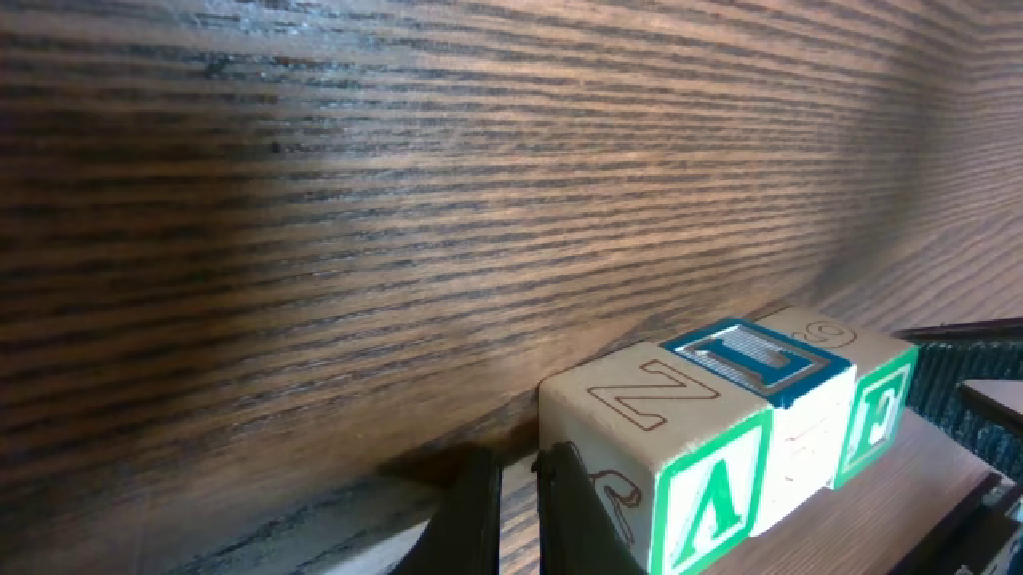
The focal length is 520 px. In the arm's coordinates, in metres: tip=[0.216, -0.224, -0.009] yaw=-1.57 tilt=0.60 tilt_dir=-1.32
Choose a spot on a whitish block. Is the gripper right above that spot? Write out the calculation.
Whitish block: pixel (665, 425)
Spot straight below the gripper: (496, 460)
Offset right in the picture ≈ 0.018 m
Offset up in the picture ≈ 0.014 m
Picture right, in the arm's axes = (cos(yaw), sin(yaw)) = (cos(-1.57), sin(-1.57)) = (0.001, -1.000)
Picture up, in the arm's axes = (-sin(yaw), cos(yaw)) = (1.000, 0.001)
Move = offset right × picture right + offset up × picture up = 0.018 × (0.001, -1.000) + 0.014 × (1.000, 0.001) = (0.014, -0.018) m
New position = tip + move = (0.216, -0.224) + (0.014, -0.018) = (0.230, -0.242) m
Length of the move = √(0.014² + (-0.018)²) = 0.023 m
Lined up (within 0.02 m)? 0.023 ≥ 0.02, so no
